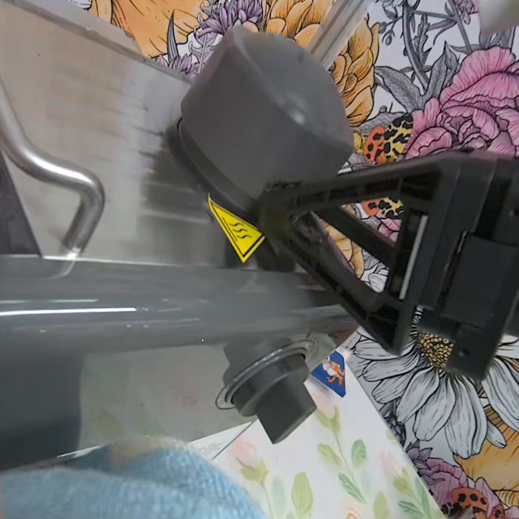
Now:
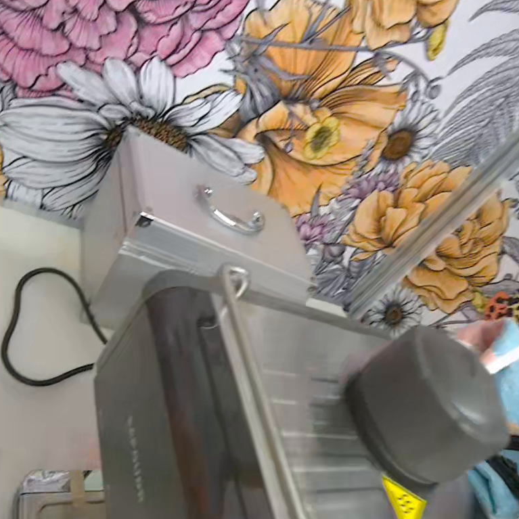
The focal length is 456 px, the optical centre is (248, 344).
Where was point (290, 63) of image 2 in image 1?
out of view
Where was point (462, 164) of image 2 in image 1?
out of view
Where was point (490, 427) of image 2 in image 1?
[326, 124]
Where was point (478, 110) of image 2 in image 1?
out of view
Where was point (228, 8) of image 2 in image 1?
out of view
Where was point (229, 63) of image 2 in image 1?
out of view
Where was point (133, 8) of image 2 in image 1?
out of view
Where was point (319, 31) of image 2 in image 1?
out of view
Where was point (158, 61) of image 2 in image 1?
out of view
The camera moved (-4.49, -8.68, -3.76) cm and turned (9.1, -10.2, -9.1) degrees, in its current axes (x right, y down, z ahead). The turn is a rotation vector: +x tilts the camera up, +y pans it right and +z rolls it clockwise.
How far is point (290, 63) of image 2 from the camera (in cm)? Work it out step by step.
Match in image 1: out of view, so can't triangulate
Depth: about 58.7 cm
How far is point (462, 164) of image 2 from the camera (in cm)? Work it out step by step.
Match in image 1: out of view, so can't triangulate
Depth: about 81.7 cm
